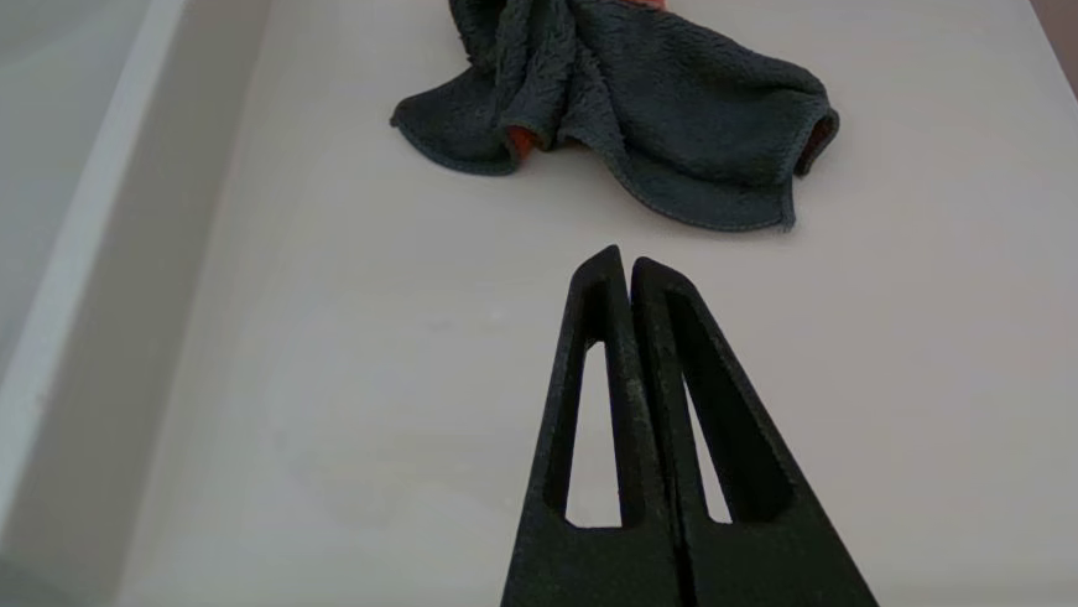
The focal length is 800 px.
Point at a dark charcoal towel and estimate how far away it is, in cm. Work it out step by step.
Position in the image: (703, 118)
Edges: (452, 13), (797, 174)
Size in pixels = sqrt((797 - 452)**2 + (174 - 13)**2) = 381 px
Real size ~ 16.2 cm
Depth = focal length * real size / size in pixels = 800 * 16.2 / 381 = 34.0 cm
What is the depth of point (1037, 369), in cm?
28.6
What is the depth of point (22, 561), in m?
0.217
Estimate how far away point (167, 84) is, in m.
0.295
